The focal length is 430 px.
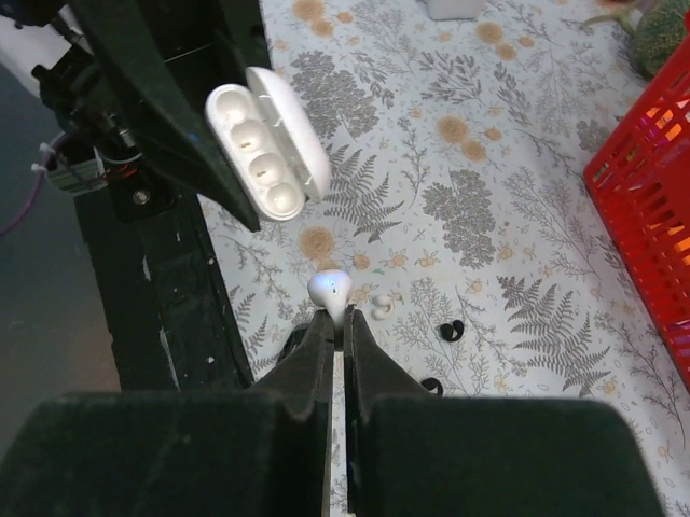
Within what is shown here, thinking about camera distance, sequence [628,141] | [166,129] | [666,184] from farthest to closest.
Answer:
[628,141] > [666,184] > [166,129]

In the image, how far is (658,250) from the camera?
440 mm

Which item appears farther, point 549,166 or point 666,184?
point 549,166

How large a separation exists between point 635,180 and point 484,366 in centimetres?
25.5

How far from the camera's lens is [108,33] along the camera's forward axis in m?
0.164

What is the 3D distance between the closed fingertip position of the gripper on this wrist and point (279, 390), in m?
0.072

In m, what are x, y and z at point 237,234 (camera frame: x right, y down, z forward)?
(-0.126, -0.034, 0.498)

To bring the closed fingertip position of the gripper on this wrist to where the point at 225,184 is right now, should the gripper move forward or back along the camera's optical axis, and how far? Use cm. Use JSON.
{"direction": "forward", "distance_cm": 4.7}

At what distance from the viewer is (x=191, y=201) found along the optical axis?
1.674 feet

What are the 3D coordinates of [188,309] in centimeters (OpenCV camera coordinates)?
(-17.5, 5.2, 47.0)

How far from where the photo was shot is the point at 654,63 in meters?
0.555

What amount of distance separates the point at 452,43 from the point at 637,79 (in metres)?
0.267

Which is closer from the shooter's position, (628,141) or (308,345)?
(308,345)

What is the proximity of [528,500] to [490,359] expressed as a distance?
0.467 meters

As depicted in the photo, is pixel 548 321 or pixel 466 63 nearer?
pixel 548 321

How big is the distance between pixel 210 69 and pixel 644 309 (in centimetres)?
52.0

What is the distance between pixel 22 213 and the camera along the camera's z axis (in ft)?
1.630

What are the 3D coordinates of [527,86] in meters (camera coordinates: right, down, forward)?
(0.253, -0.245, 0.582)

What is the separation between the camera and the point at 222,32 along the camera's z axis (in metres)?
0.198

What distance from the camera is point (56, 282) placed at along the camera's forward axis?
0.473 metres

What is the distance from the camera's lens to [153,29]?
0.620 ft

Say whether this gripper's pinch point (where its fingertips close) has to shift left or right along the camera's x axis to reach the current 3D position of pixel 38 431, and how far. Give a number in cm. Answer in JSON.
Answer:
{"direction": "left", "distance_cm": 2.2}

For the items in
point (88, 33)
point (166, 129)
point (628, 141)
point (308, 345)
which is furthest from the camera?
point (628, 141)

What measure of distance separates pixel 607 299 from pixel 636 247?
6.8cm

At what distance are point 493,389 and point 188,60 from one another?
1.362ft

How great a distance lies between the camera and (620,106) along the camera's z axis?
57.7cm

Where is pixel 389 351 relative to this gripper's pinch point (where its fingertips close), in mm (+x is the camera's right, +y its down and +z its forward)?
(50, 77, 313)
